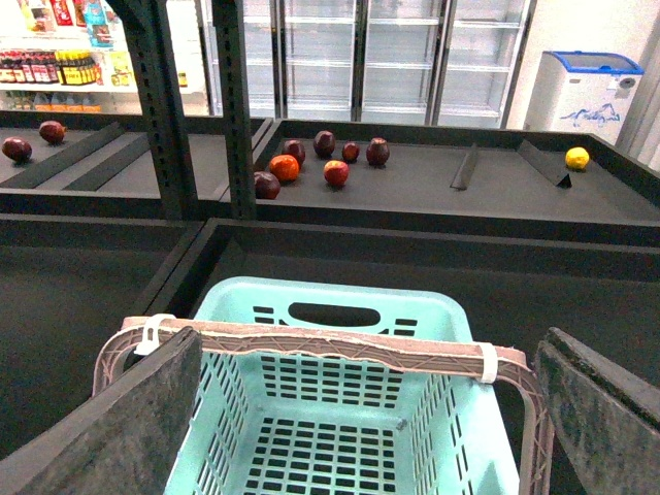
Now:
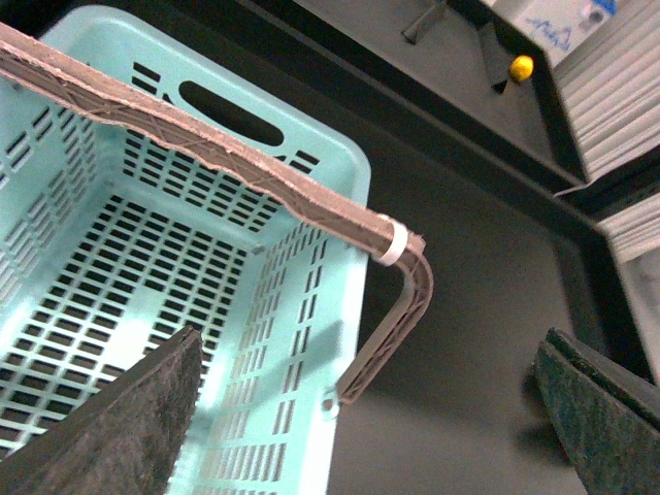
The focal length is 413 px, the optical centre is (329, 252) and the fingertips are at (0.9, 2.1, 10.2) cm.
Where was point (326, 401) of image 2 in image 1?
out of view
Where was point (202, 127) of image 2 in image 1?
[305, 331]
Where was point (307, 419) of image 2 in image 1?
out of view
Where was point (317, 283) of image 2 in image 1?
[459, 432]
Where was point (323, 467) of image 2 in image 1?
out of view
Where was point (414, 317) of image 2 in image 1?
[548, 425]
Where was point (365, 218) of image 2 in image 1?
[452, 349]
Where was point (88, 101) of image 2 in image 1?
[232, 344]
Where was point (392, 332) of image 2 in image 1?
[536, 449]
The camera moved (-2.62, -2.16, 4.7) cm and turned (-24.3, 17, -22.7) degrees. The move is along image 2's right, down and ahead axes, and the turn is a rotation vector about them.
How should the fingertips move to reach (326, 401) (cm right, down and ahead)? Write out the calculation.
Same point in image 1: out of view, so can't triangulate
Depth by eye: about 28.0 cm
Right of the camera = (x - centre x) * depth / focal length = (326 - 329) * 28.0 / 413 = -0.2 cm
Down from the camera = (y - centre y) * depth / focal length = (401 - 252) * 28.0 / 413 = 10.1 cm
From the fingertips = (right, down, depth) - fingertips = (-0.2, 10.1, 28.0) - (0.9, 2.1, 10.2) = (-1.1, 8.0, 17.8) cm
Between the fingers? no
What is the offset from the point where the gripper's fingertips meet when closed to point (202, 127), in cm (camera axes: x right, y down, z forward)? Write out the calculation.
Same point in image 1: (305, 331)
Lens distortion: small, but the parallax is too slight for a reliable depth
Depth by eye: about 18.9 cm
Right of the camera = (x - centre x) * depth / focal length = (202 - 329) * 18.9 / 413 = -5.8 cm
Down from the camera = (y - centre y) * depth / focal length = (127 - 252) * 18.9 / 413 = -5.7 cm
From the fingertips = (right, down, depth) - fingertips = (-5.8, -5.7, 18.9) - (0.9, 2.1, 10.2) = (-6.7, -7.8, 8.7) cm
Between the fingers? no
